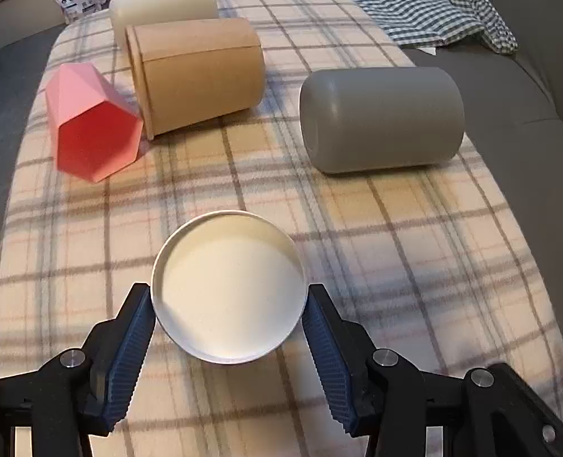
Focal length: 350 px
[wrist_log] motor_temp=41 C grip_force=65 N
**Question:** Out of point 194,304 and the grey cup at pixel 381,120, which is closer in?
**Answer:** point 194,304

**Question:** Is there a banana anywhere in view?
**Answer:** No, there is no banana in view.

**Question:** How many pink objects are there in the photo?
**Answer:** Just one.

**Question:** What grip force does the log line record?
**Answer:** The log line records a grip force of 65 N.

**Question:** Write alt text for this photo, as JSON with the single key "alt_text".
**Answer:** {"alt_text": "A black gripper around a round cream object, with other colored objects lying on a plaid cloth."}

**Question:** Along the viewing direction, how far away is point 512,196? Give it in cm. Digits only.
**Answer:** 50.9

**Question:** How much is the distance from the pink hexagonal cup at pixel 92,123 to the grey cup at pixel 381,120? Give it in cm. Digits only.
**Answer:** 18.2

